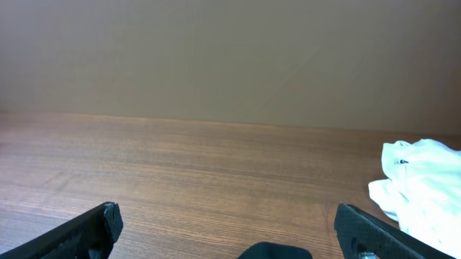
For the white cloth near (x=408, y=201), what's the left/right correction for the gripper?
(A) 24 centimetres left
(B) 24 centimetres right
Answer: (B) 24 centimetres right
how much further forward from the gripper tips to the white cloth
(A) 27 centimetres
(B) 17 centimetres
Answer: (B) 17 centimetres
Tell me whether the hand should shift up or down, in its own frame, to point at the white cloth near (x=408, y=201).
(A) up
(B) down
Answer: (B) down
